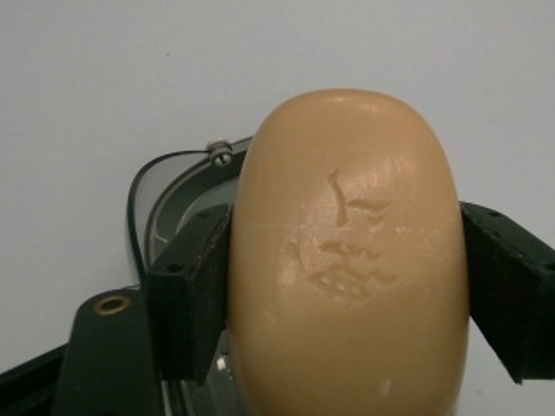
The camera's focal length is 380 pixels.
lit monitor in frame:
N
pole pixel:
can't see any pole
